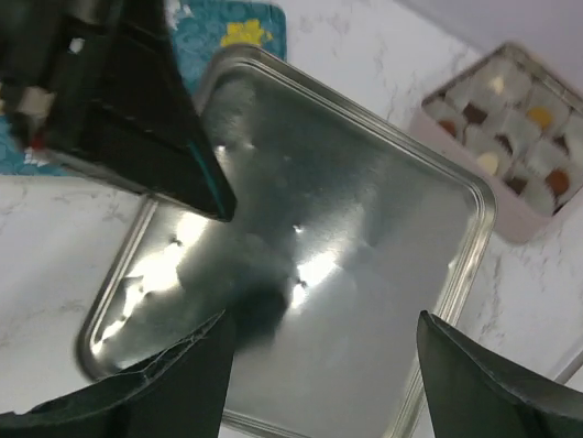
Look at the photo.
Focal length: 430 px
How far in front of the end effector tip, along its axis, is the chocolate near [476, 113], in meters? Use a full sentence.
The axial distance from the jaws to the chocolate near [476, 113] is 0.367 m.
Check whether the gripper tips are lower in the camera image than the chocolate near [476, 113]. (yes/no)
Yes.
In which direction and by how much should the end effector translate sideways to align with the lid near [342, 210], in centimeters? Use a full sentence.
The left/right displacement of the lid near [342, 210] relative to the tool tip is 1.0 cm right.
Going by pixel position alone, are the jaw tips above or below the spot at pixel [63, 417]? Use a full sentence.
In the image, the jaw tips are above the spot at pixel [63, 417].
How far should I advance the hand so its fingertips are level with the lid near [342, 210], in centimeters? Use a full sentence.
Along the tool axis, the lid near [342, 210] sits beyond the tool tip by 10.5 cm.
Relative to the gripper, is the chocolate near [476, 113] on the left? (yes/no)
No.
